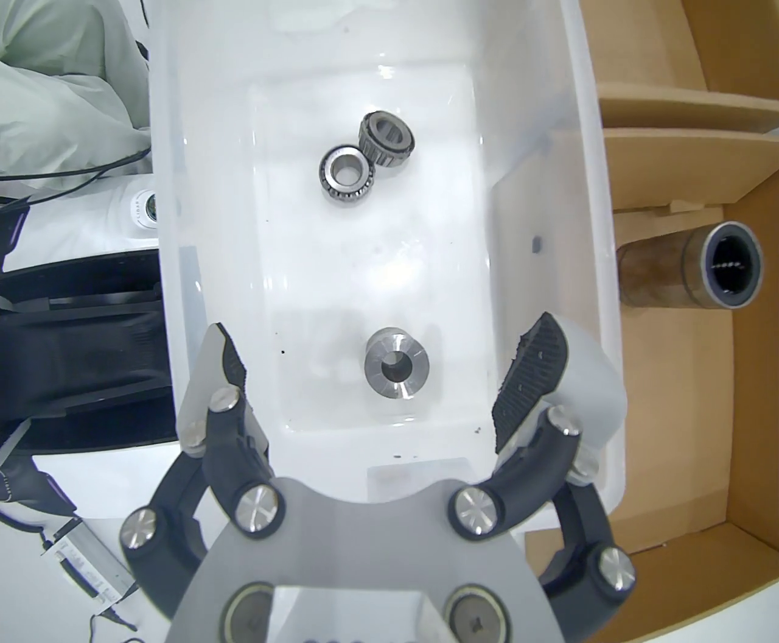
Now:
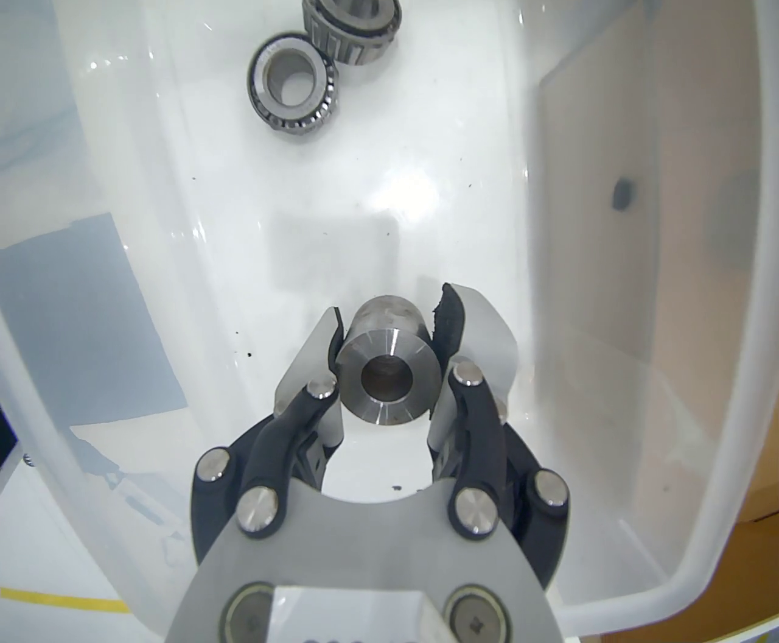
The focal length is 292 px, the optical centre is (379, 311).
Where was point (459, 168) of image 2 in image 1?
[444, 231]
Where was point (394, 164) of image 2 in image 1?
[404, 225]
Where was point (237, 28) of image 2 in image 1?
[312, 136]
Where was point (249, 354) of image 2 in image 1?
[283, 351]
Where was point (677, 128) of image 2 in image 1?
[556, 208]
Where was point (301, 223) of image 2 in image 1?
[338, 257]
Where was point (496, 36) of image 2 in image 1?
[468, 159]
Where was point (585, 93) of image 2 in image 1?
[517, 192]
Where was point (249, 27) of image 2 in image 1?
[320, 136]
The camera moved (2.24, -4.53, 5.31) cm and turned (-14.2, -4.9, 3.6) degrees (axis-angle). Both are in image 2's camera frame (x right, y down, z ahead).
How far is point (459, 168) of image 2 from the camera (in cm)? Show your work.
In image 1: (444, 231)
Lens distortion: small
Corrected for the turn = (444, 231) rotated by (14.2, 4.9, -3.6) degrees = (471, 137)
Shift in y = 137 - 168 = -31 px
Pixels from centre = 137 - 311 = -174 px
Depth = (focal length * move down - pixels from centre * move ahead) / shift = (292 * (-4.53) - (-174) * 5.31) / (-31) = (-1322.76 - (-923.94)) / (-31) = -398.82 / (-31) = 12.9 cm
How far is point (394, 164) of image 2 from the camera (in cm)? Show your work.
In image 1: (404, 225)
Lens distortion: small
Corrected for the turn = (404, 225) rotated by (14.2, 4.9, -3.6) degrees = (425, 134)
Shift in x = 425 - 394 = 31 px
Pixels from centre = 425 - 379 = 46 px
Depth = (focal length * move right - pixels from centre * move ahead) / shift = (292 * 2.24 - 46 * 5.31) / 31 = (654.08 - 244.26) / 31 = 409.82 / 31 = 13.2 cm
